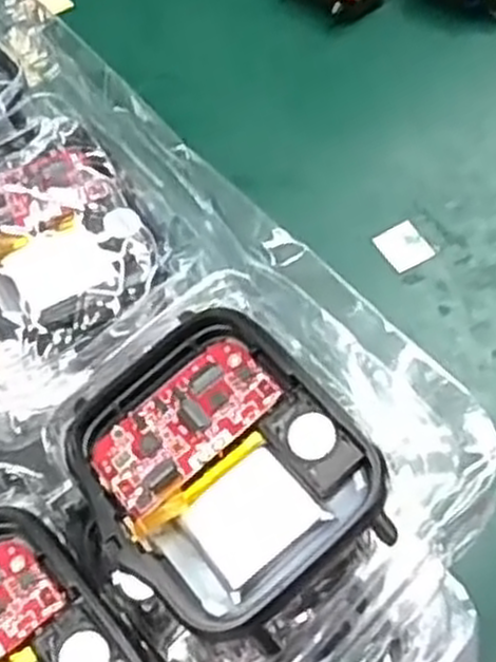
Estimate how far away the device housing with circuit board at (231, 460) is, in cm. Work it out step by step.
Edge pixels: (69, 426), (277, 651)
Physical size ≈ 4.7 cm
Apparent size = √((277 - 69)² + (651 - 426)²) = 306 px
Focal length ≈ 850 px
Distance from the camera = focal length · physical size / apparent size = 850 · 4.7 / 306 = 13.1 cm
